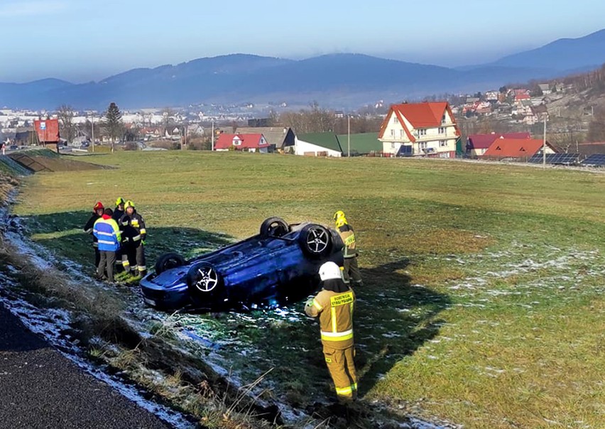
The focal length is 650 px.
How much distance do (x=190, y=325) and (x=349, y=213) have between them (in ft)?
51.2

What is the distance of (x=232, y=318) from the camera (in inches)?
455

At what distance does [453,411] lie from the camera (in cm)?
866

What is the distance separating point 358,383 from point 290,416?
5.29 feet

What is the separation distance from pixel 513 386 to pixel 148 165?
48.6 m

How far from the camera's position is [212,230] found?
21.1 metres

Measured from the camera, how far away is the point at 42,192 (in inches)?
1366

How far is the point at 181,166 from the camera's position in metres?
52.7

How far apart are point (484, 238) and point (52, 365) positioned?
15662 millimetres

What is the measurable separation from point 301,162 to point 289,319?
44360mm

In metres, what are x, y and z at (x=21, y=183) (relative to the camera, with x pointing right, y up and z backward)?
(-16.84, 1.85, -38.69)

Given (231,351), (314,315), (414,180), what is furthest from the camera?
(414,180)

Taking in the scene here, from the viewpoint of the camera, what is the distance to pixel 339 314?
8.56 metres

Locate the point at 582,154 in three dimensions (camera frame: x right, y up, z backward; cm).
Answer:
(3196, 685, -7362)

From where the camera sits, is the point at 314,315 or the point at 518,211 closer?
the point at 314,315

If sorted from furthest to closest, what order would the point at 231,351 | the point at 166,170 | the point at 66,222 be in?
the point at 166,170 → the point at 66,222 → the point at 231,351

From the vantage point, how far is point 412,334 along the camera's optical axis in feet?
37.5

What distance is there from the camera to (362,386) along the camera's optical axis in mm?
9336

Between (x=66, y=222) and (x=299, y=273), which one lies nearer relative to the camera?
(x=299, y=273)

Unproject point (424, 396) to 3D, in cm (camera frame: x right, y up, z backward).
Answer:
(172, -256, -907)

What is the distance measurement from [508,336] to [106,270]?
828cm

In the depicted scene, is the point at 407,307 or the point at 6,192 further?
the point at 6,192

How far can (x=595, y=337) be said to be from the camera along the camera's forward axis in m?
11.5
